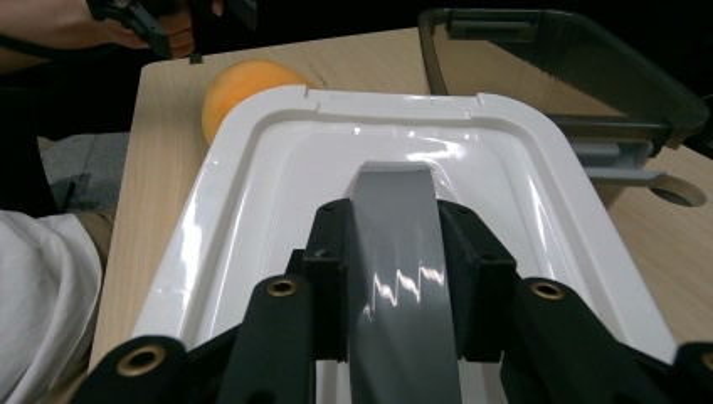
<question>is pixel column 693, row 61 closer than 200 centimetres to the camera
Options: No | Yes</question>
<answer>Yes</answer>
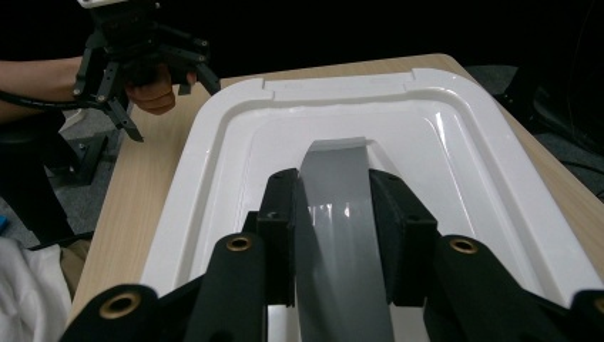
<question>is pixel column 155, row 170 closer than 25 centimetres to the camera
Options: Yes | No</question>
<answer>No</answer>
